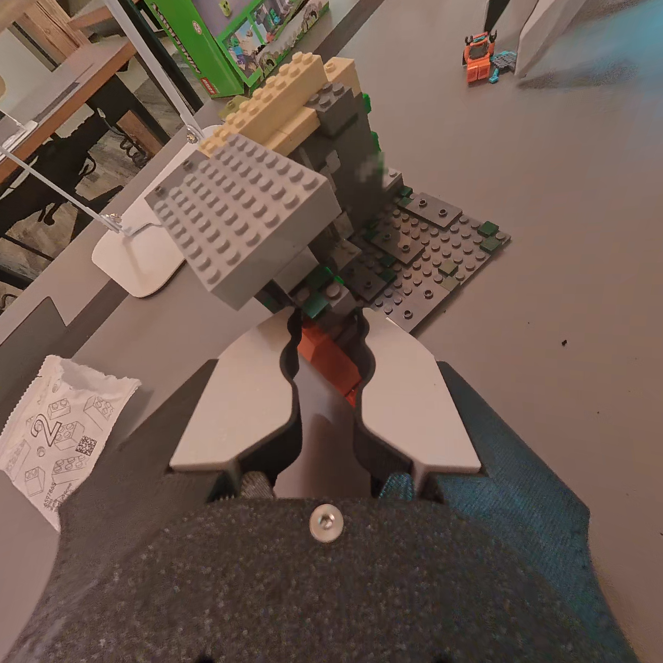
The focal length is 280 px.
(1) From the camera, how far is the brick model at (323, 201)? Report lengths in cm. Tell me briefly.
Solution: Close to 8.8 centimetres.
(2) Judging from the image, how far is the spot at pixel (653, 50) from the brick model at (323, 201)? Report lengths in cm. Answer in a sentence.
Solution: I get 26.0 centimetres.
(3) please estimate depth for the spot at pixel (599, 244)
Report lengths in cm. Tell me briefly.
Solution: Depth: 14.0 centimetres.
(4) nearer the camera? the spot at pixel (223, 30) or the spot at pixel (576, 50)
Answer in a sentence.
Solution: The closer one is the spot at pixel (576, 50).
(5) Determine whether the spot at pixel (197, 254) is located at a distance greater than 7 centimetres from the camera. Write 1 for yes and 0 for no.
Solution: 1
